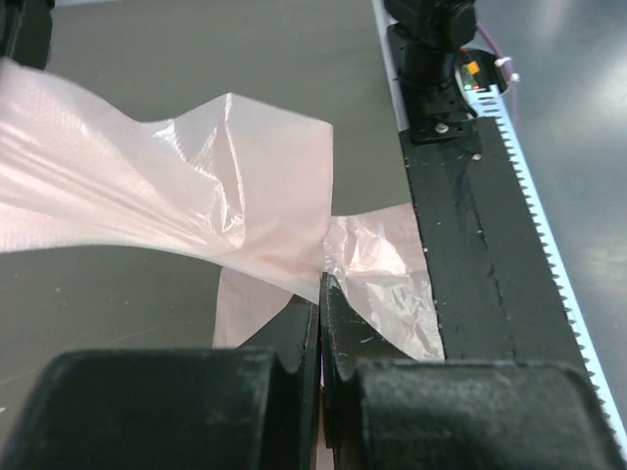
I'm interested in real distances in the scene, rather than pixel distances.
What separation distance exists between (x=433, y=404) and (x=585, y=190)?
1.496 feet

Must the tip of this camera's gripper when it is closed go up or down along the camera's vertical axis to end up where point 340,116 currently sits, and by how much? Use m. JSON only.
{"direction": "up", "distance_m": 0.164}

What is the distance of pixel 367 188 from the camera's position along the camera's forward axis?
1.367 feet

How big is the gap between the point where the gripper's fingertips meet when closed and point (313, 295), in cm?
2.8

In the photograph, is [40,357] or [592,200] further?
[592,200]

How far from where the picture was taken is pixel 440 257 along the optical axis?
1.230ft

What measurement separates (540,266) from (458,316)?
0.312 ft

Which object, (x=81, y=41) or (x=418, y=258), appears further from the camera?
(x=81, y=41)

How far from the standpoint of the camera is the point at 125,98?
0.50 metres

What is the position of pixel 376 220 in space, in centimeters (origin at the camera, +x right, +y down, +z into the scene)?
(6.0, -1.5, 39.7)

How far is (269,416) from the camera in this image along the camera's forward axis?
1.53 inches

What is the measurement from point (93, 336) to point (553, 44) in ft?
2.08

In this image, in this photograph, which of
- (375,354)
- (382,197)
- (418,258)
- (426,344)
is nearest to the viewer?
(375,354)

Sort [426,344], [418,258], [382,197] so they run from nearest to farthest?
[426,344]
[418,258]
[382,197]

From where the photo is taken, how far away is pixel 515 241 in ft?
1.23

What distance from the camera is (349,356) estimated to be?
0.242 ft

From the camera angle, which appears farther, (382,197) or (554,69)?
(554,69)

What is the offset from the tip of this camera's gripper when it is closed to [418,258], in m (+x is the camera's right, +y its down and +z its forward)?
(0.098, 0.003, 0.228)

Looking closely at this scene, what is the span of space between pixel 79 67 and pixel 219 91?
0.715 feet

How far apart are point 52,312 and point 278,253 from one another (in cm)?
35.7

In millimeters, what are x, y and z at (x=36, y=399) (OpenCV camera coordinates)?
(-24, 14, 32)

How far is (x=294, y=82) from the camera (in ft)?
1.61

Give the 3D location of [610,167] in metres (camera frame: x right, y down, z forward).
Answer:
(0.312, -0.072, 0.404)

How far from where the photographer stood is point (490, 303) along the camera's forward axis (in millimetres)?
352

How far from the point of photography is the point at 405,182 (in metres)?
0.42

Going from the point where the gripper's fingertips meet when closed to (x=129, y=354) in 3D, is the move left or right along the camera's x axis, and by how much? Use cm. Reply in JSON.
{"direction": "left", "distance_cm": 1.8}

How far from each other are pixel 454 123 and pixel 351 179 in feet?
0.45
